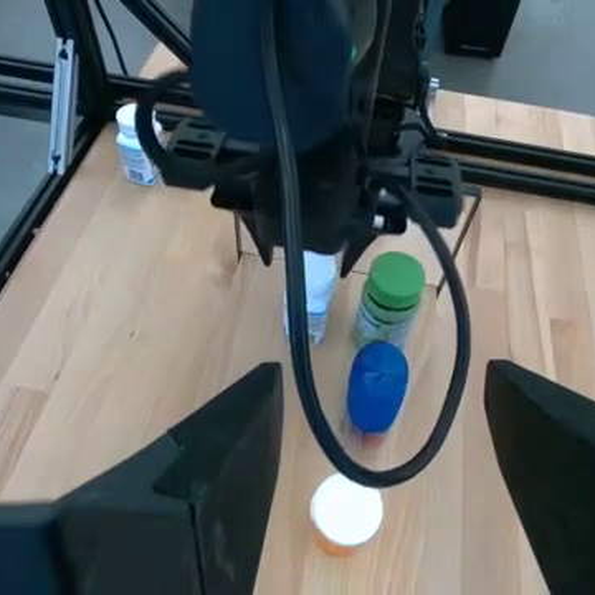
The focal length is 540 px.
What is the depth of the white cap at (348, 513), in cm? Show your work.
True span ~ 4.5 cm
Edge pixels: (313, 499), (379, 526)
Span in pixels = sqrt((379 - 313)**2 + (526 - 499)**2) = 71 px
Depth = focal length * true span / span in pixels = 540 * 4.5 / 71 = 34.2 cm
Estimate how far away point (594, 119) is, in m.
0.786
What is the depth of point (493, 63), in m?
2.318
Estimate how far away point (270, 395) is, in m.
0.088
